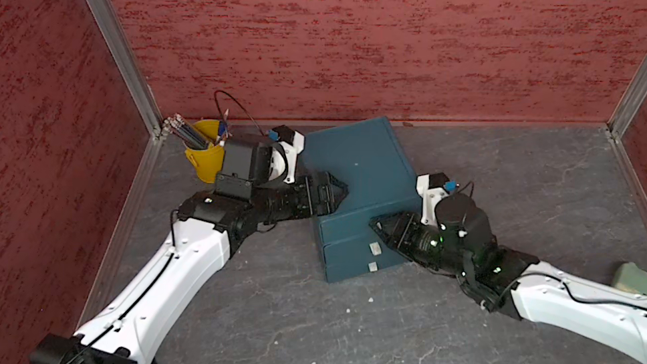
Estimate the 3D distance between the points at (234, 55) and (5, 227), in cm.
56.8
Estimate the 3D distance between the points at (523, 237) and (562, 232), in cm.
8.9
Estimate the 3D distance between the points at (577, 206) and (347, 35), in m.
0.638
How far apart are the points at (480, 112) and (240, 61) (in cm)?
61.1
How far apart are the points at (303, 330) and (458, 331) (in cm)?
28.7
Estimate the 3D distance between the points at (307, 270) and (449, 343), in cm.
30.9
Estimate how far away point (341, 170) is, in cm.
86.0
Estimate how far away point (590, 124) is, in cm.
124.3
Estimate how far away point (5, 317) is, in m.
0.754
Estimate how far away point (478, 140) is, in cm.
120.1
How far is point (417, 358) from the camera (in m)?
0.867
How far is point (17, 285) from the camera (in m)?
0.782
